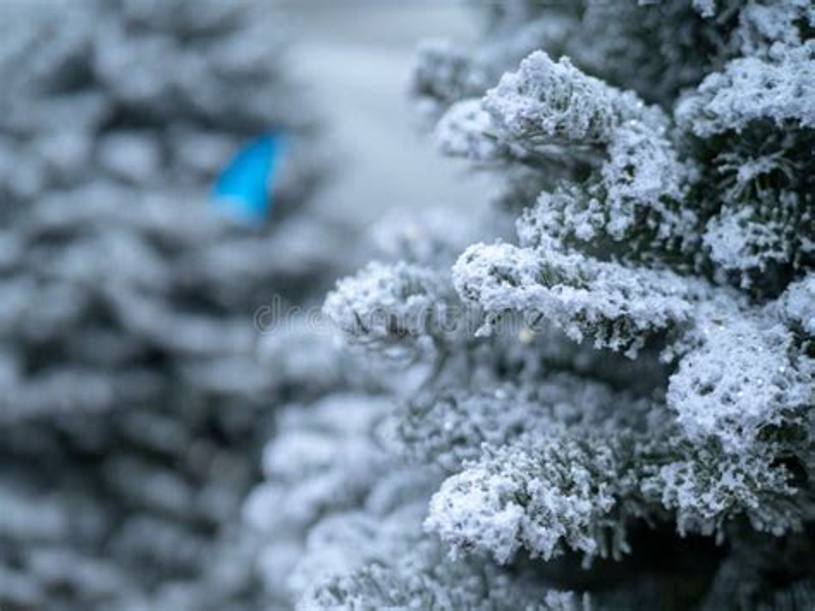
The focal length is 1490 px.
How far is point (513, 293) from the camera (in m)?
0.670
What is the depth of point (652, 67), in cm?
81.9
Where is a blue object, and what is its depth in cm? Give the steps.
Position in the image: (250, 179)
Edges: (232, 217), (272, 133)
Span in the image = √((272 - 232)² + (217 - 133)²) = 93 px
Physical span ≈ 8.0 cm
Distance = focal length · physical span / span in the image = 1490 · 8.0 / 93 = 128.2 cm
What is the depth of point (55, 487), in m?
1.275
